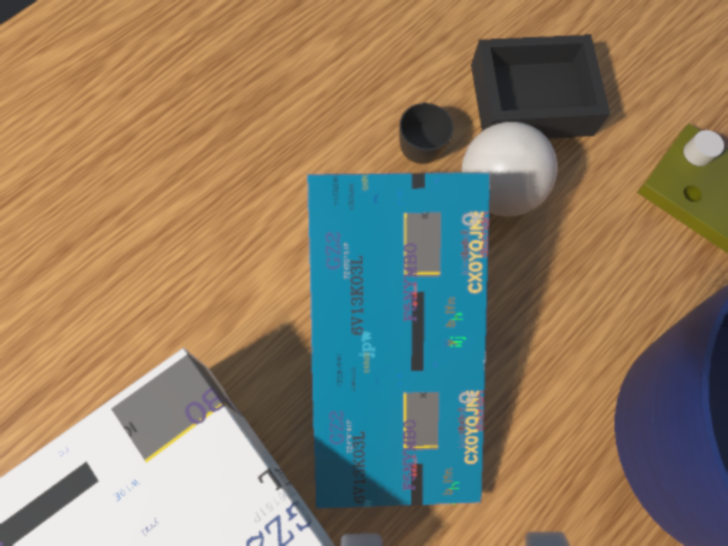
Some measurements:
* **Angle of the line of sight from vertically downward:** 18°
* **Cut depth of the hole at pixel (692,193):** 1 centimetre
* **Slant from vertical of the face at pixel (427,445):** 61°
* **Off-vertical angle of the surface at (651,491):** 8°
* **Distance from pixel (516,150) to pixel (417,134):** 8 centimetres
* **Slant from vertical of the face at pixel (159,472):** 90°
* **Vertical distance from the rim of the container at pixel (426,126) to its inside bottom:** 2 centimetres
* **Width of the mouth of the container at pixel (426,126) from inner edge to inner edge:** 3 centimetres
